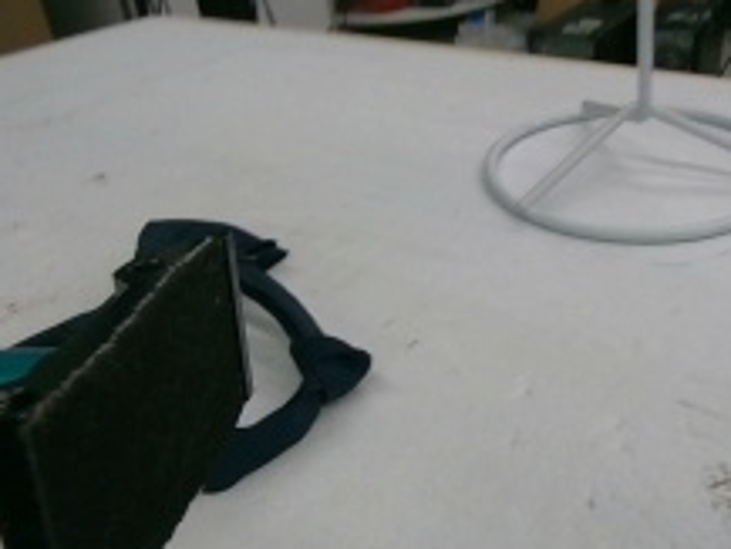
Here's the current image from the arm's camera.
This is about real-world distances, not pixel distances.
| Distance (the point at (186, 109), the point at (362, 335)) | 28 cm |
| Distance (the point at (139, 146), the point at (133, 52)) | 23 cm |
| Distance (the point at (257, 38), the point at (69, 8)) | 204 cm |
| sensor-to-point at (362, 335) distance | 24 cm |
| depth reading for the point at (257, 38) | 61 cm |
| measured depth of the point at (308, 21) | 282 cm |
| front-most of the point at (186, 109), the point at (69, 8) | the point at (186, 109) |
